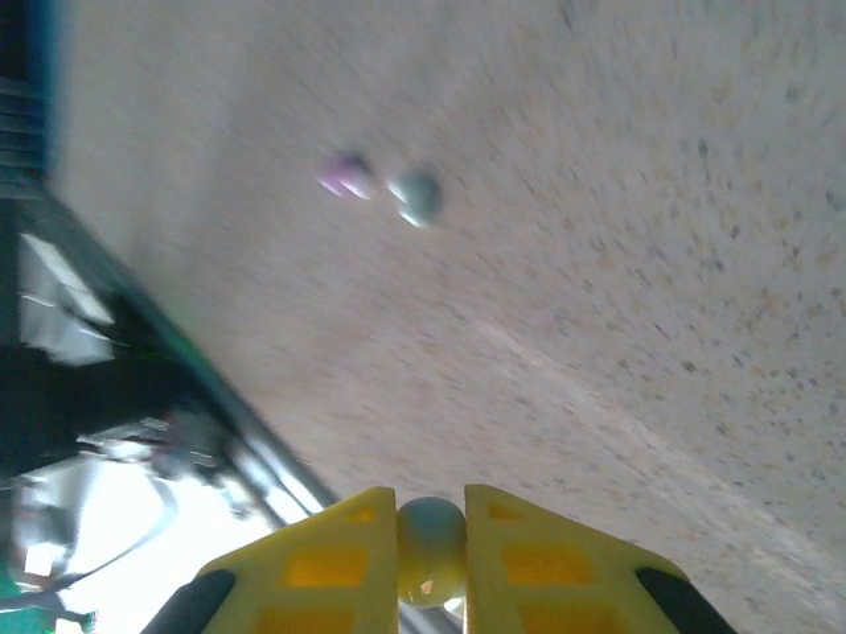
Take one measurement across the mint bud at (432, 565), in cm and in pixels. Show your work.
Real size ≈ 1.7 cm
Endpoints: (432, 497), (432, 606)
Size in the image = 606 - 497 = 109 px
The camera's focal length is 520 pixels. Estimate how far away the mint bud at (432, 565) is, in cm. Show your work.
Depth = focal length × real size / size in the image = 520 × 1.7 / 109 = 8.1 cm
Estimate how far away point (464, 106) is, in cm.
21.9
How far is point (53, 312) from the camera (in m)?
0.576
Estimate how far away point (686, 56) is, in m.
0.167
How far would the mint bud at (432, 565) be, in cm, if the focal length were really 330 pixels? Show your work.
Depth = focal length × real size / size in the image = 330 × 1.7 / 109 = 5.1 cm
